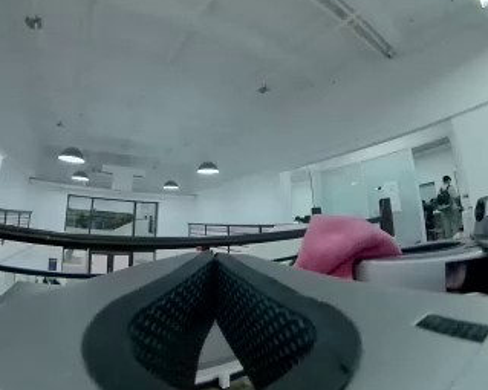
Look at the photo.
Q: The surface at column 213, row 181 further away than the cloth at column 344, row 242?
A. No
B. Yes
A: B
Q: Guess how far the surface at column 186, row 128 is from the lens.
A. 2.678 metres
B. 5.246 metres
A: B
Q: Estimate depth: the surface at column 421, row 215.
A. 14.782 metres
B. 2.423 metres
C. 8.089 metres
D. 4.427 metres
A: D
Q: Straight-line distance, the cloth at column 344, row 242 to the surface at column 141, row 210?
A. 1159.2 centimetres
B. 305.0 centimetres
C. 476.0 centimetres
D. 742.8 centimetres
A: D
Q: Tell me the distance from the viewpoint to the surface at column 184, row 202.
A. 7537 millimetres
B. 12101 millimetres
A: A
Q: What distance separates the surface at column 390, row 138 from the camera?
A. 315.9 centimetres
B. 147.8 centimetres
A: A
